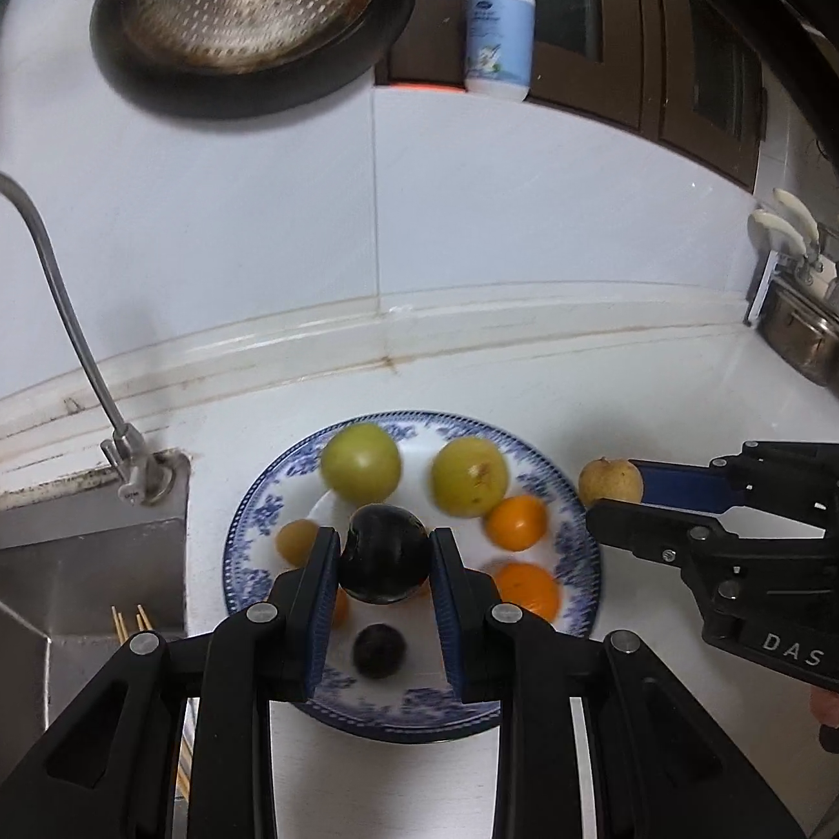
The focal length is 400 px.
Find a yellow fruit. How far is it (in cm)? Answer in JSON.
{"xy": [468, 470], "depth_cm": 21.2}
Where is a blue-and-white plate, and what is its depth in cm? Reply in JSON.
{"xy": [411, 706], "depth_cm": 15.2}
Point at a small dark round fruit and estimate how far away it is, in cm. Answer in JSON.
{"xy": [379, 650], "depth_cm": 16.3}
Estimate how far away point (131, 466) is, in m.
0.241
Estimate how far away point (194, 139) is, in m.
0.196
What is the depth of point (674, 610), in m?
0.178
